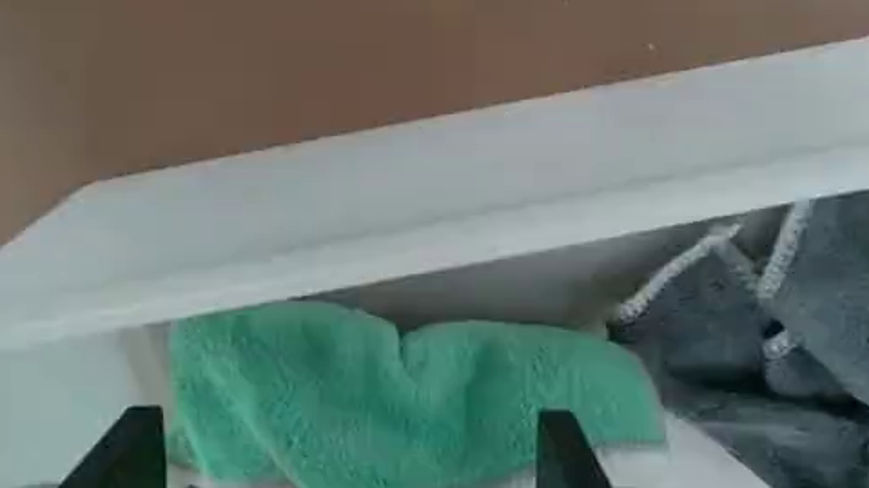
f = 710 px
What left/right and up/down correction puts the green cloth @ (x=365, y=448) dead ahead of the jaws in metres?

right by 0.001 m, then down by 0.021 m

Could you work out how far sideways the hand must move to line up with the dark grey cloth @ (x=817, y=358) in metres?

right by 0.144 m

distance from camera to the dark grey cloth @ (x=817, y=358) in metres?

about 0.224 m

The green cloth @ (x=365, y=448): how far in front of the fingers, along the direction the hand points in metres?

about 0.030 m

